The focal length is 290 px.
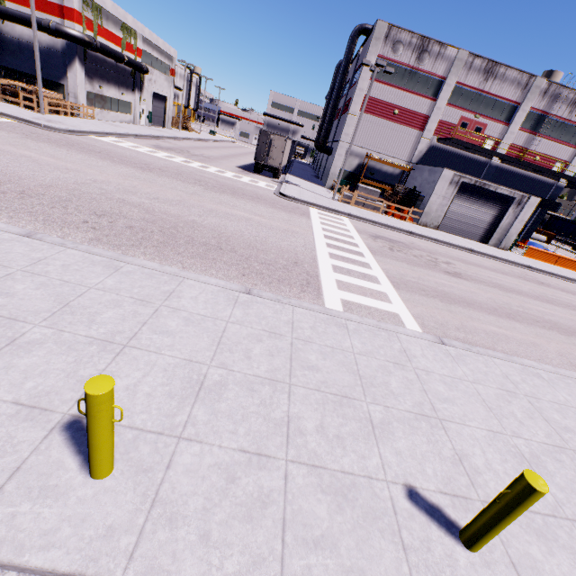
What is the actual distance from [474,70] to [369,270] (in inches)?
1146

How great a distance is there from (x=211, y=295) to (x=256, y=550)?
4492mm

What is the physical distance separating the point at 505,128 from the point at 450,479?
37.3 m

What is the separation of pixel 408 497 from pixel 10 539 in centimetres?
391

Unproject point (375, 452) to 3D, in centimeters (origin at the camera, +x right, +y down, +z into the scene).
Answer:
(120, 225, 394)

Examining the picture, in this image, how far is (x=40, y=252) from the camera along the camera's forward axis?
5.97 m

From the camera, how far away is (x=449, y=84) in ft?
90.7

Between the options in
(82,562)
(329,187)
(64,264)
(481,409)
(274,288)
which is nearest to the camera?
(82,562)

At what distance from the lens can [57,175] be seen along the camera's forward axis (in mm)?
11477

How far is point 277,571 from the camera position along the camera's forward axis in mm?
2574

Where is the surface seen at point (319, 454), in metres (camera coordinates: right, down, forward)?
(0.40, 2.12, 3.69)

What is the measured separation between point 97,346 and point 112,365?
489 millimetres

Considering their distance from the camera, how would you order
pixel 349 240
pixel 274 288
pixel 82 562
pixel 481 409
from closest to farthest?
pixel 82 562, pixel 481 409, pixel 274 288, pixel 349 240

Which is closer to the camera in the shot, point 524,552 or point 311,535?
point 311,535

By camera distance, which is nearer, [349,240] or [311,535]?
[311,535]

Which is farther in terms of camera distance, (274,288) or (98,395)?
(274,288)

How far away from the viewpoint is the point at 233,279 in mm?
7812

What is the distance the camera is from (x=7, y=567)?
2238mm

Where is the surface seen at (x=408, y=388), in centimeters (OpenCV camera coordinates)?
(222, 186, 532)

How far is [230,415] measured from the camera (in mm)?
3832

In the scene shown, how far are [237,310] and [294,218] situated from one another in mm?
11185

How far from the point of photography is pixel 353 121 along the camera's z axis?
29297 mm

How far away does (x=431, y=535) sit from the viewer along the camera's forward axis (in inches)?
126
